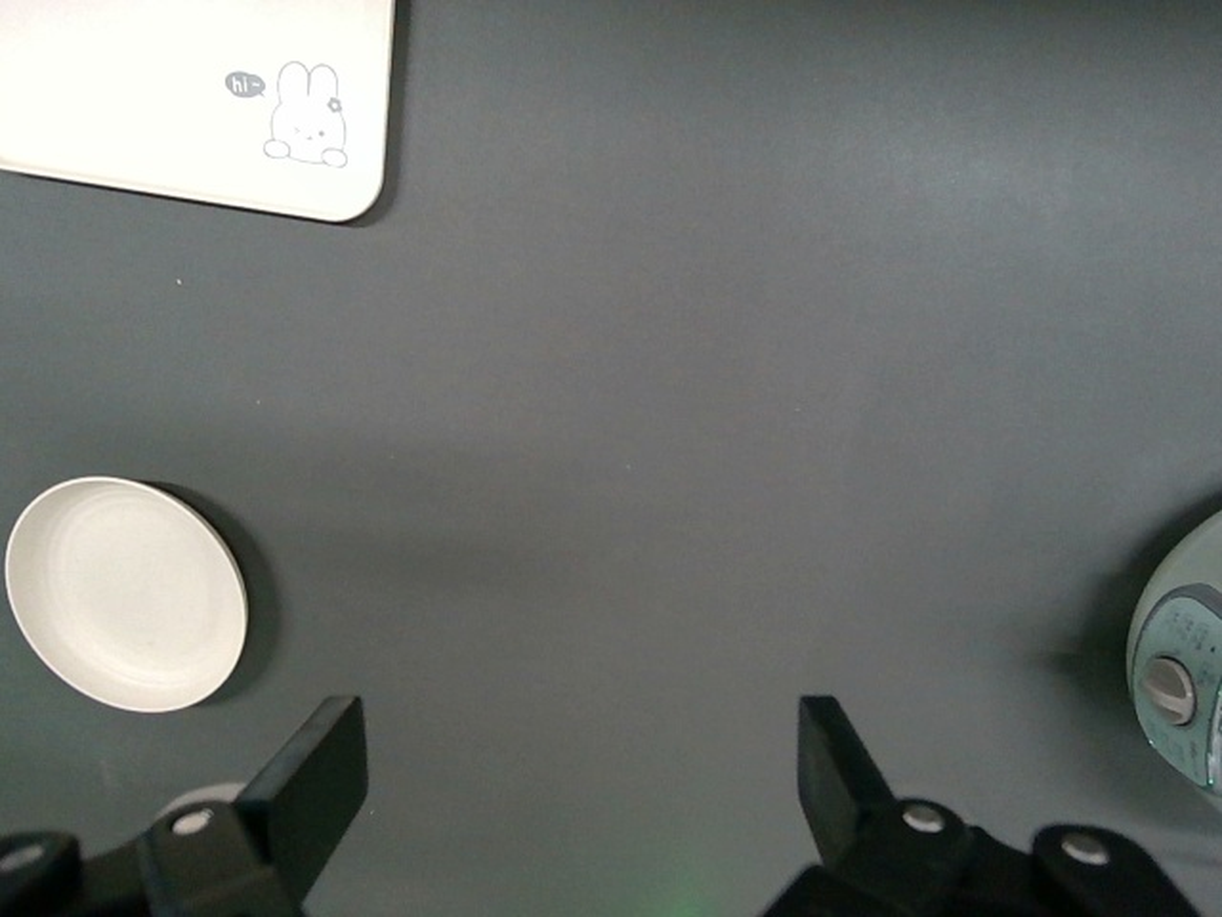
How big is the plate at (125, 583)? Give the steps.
True size ~ 19.9 cm
Edge pixels: (33, 501), (218, 686)
Apparent size = sqrt((218 - 33)**2 + (686 - 501)**2) = 262 px
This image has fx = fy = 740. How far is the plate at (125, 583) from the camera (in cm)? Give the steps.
Distance from the camera = focal length * true size / apparent size = 740 * 19.9 / 262 = 56.2 cm
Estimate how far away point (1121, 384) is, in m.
0.488
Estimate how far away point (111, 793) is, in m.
0.655
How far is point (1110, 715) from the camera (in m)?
0.546
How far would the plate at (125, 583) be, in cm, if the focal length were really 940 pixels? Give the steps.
Distance from the camera = focal length * true size / apparent size = 940 * 19.9 / 262 = 71.4 cm
